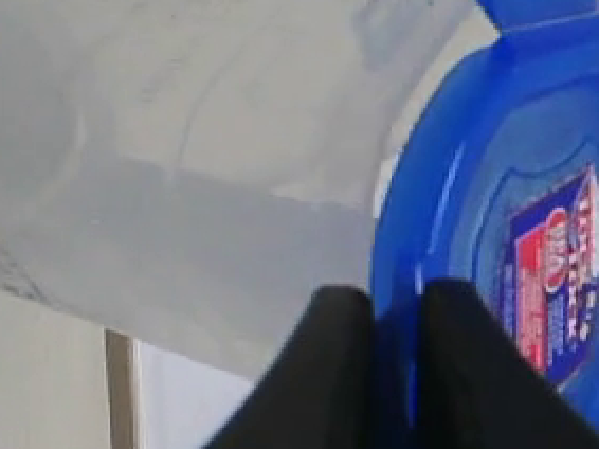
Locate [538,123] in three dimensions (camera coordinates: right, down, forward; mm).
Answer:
(34, -14, 147)

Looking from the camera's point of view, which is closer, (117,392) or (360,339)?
(360,339)

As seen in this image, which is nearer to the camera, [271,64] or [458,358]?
[458,358]

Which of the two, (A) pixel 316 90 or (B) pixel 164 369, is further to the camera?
(B) pixel 164 369

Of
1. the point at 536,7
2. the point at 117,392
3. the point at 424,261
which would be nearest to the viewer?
the point at 424,261

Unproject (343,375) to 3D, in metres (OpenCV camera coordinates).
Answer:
(0.004, 0.013, 0.094)

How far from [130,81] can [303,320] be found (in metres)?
0.108

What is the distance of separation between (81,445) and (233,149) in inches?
7.43

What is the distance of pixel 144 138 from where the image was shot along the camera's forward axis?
0.631 feet

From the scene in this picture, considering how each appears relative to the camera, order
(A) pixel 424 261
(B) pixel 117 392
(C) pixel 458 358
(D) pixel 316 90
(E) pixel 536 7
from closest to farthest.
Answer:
(C) pixel 458 358 < (A) pixel 424 261 < (E) pixel 536 7 < (D) pixel 316 90 < (B) pixel 117 392

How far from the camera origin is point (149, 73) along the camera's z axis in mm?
200

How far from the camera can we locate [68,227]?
0.206 metres

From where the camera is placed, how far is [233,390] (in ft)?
1.286

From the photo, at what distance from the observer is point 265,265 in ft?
0.560

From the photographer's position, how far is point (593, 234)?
6.65 inches

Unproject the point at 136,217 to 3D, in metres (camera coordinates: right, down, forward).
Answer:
(-0.029, -0.001, 0.192)

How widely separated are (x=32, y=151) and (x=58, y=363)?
127mm

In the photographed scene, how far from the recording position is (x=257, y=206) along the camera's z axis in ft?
0.562

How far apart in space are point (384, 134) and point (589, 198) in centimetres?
3.5

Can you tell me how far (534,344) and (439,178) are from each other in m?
0.048

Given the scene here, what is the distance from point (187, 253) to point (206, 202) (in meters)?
0.010

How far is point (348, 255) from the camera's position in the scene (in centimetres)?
15.8

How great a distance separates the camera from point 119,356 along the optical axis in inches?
13.56
